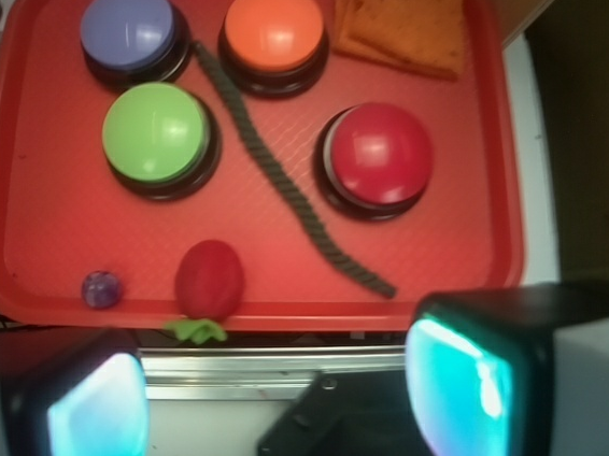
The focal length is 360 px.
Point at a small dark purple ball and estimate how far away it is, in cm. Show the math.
Position in the image: (100, 289)
Opposite edges: (81, 290), (122, 290)
Span in pixels = 122 − 81 = 41 px
Real span ≈ 2.6 cm
Distance = focal length × real span / span in pixels = 360 × 2.6 / 41 = 22.8 cm
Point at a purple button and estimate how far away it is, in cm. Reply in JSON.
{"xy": [127, 27], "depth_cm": 25.3}
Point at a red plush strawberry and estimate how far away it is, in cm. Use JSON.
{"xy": [209, 280], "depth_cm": 22.3}
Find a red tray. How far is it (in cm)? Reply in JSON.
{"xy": [28, 228], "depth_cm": 26.0}
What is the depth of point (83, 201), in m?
0.263
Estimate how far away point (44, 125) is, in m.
0.272
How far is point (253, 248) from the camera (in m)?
0.258
